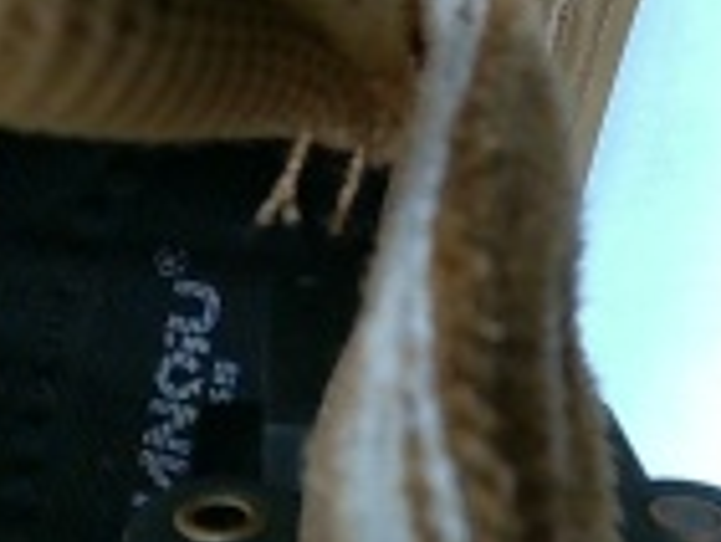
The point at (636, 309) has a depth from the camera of 28.8 centimeters.
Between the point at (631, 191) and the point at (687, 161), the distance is 1.5 centimeters.
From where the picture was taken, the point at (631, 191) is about 28.2 centimeters away.
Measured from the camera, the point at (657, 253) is 28.4 centimeters away.
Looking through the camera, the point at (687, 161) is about 28.0 centimeters away.
